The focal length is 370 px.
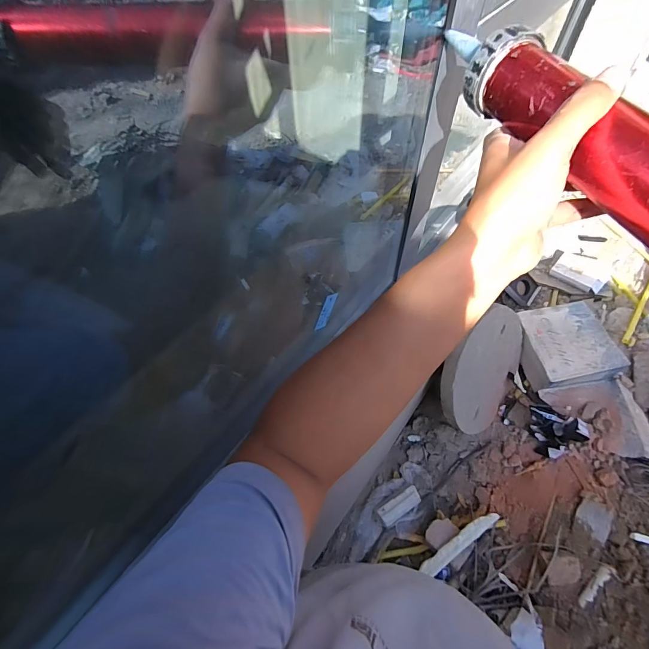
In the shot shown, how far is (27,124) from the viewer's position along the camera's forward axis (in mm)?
512

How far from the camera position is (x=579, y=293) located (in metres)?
1.731

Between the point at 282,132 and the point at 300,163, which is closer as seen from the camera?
the point at 300,163

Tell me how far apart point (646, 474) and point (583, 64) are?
1.858 m

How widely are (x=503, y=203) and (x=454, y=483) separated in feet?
4.725

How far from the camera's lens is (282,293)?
1.787 metres

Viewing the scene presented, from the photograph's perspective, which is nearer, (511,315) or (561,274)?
(511,315)

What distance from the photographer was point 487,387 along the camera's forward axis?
1.378 metres

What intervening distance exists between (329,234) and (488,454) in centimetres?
122.9

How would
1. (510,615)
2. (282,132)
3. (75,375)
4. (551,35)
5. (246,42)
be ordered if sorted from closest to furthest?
1. (551,35)
2. (510,615)
3. (75,375)
4. (246,42)
5. (282,132)

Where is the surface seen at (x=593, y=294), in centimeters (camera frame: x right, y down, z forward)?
(123.5, -13.6, 168.9)

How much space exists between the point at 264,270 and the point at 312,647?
1873 millimetres

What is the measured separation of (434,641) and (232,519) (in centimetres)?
20.7

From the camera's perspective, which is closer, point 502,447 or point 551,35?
point 551,35

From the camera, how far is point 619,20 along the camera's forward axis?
1620 millimetres

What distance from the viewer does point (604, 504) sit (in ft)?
4.288

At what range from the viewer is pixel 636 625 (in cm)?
114.3

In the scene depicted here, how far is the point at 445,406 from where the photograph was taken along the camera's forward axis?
1271 millimetres

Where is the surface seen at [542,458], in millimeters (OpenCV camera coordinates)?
(822, 505, 1386)

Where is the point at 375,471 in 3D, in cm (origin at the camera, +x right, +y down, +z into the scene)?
(19.8, 57.5, 143.5)

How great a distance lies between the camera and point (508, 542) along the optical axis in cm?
133.8

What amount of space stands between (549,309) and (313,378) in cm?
156.2

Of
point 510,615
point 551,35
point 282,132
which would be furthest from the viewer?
point 282,132
